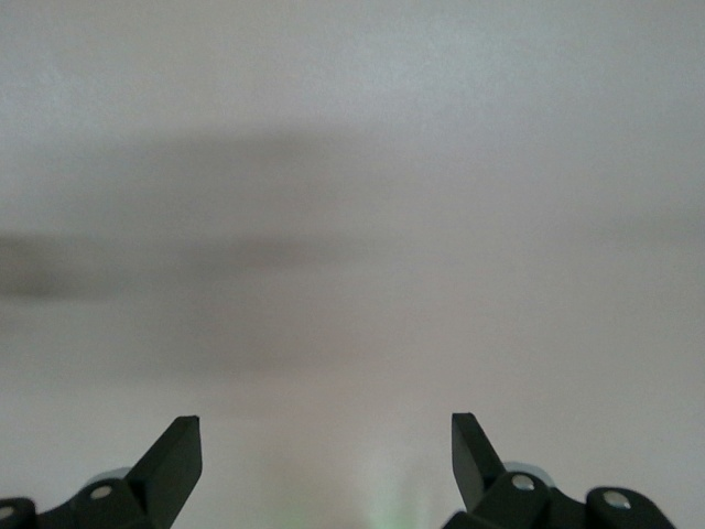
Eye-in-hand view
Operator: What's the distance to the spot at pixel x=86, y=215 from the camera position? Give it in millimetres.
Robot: About 459 millimetres from the camera.
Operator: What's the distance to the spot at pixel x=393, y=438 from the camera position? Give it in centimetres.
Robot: It's 57.7 centimetres away.
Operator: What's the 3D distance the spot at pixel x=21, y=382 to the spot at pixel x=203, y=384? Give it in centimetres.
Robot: Straight line: 22.7 centimetres.
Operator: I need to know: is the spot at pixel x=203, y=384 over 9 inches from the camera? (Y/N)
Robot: Y
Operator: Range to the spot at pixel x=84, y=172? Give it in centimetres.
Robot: I'd estimate 44.4 centimetres.
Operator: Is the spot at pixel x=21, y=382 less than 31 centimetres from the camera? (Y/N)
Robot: N
